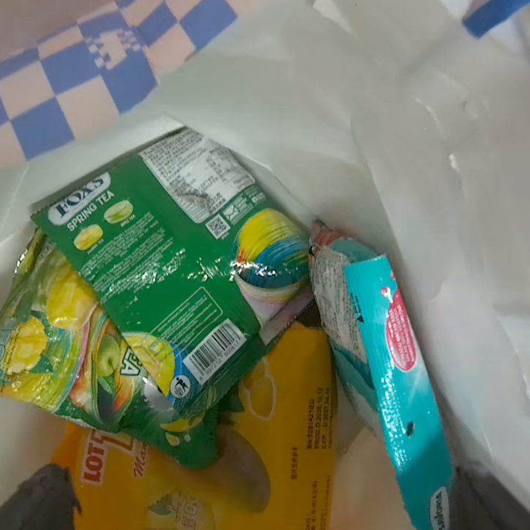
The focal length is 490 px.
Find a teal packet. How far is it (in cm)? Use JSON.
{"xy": [379, 363], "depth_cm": 19.0}
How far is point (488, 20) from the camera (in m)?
0.11
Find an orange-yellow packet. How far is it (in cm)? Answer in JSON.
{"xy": [239, 518], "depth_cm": 27.7}
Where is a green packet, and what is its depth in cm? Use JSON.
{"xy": [190, 257], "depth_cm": 30.2}
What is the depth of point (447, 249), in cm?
16.5
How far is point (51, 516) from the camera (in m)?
0.09
